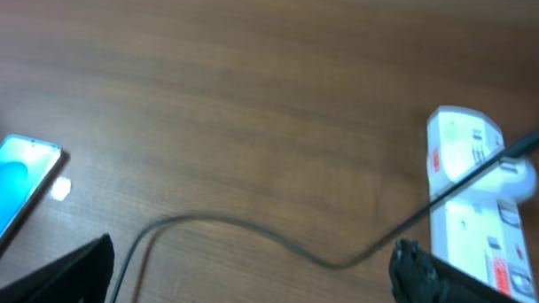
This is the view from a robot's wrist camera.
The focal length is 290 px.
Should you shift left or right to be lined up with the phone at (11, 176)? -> left
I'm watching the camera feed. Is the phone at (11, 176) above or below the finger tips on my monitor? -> above
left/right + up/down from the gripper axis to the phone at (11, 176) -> 235 mm to the left and 69 mm down
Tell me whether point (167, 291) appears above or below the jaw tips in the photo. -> below
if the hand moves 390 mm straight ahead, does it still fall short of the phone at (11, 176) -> no
